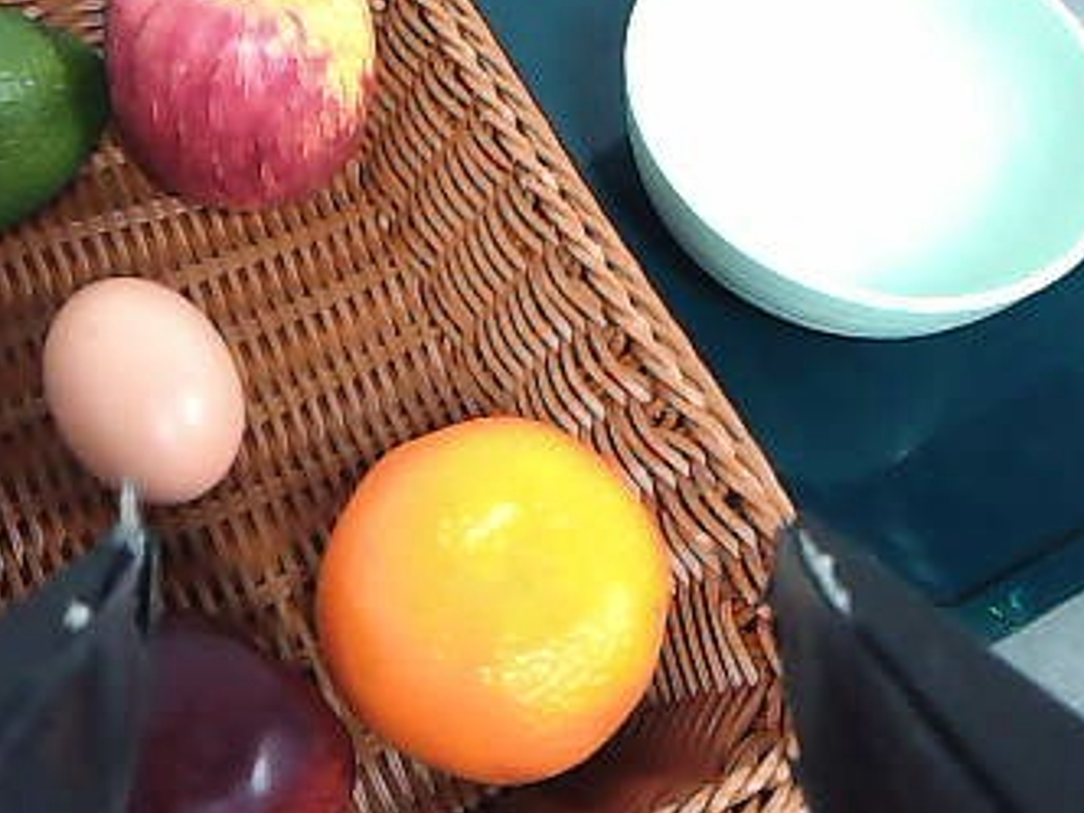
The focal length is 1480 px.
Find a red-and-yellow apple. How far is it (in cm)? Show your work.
Position in the image: (236, 27)
Edges: (109, 62), (373, 62)
Apparent size = 373 − 109 = 264 px
Actual size ≈ 6.6 cm
Distance from the camera = focal length × actual size / apparent size = 1480 × 6.6 / 264 = 37.0 cm
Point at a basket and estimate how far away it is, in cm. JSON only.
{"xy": [455, 282], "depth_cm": 40.1}
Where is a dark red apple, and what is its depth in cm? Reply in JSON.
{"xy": [246, 752], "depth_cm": 28.6}
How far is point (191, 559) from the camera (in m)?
0.364
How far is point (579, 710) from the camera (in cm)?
30.4
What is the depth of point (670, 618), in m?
0.351
